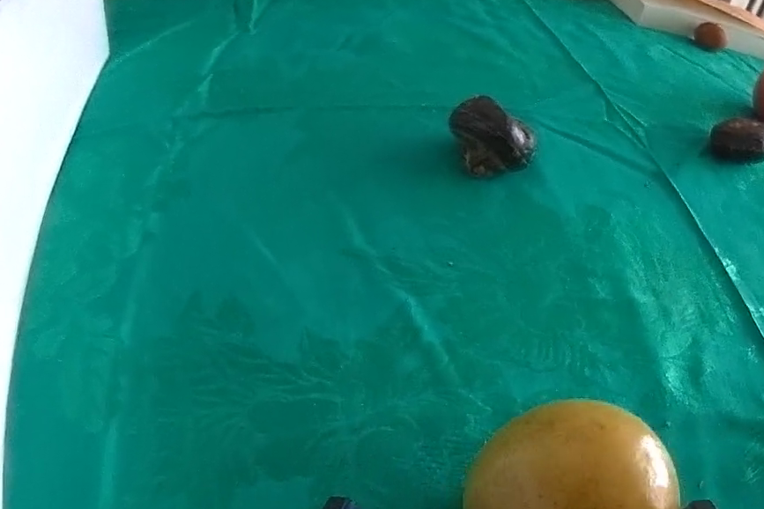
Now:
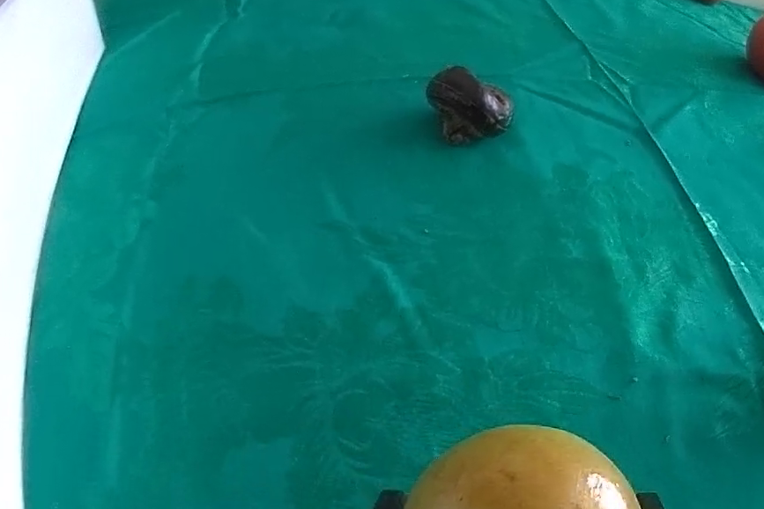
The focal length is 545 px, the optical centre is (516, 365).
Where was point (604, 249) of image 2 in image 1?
[630, 291]
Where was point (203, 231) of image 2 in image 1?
[212, 247]
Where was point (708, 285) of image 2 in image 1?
[731, 330]
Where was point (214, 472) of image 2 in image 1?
out of view
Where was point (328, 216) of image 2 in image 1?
[347, 241]
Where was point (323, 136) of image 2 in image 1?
[340, 159]
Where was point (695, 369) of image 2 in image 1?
[724, 414]
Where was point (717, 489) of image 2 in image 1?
out of view
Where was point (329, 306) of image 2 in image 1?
[349, 336]
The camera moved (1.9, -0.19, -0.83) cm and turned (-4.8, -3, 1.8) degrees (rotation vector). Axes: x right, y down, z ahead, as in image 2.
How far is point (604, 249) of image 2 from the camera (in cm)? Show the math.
Match in image 1: (630, 291)
Lens distortion: small
Corrected for the turn = (630, 291) rotated by (4.8, 3, -1.8) degrees = (659, 238)
Parallax in x = 659 − 604 = 55 px
Pixels from centre = 659 − 516 = 143 px
Depth = (focal length × move right − pixels from centre × move ahead) ÷ parallax = (545 × 1.9 − 143 × (-0.83)) ÷ 55 = (1035.5 − (-118.69)) ÷ 55 = 1154.19 ÷ 55 = 21.0 cm
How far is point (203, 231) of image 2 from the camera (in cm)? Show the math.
Match in image 1: (212, 247)
Lens distortion: too large to triangulate
Depth by eye ≈ 18.2 cm
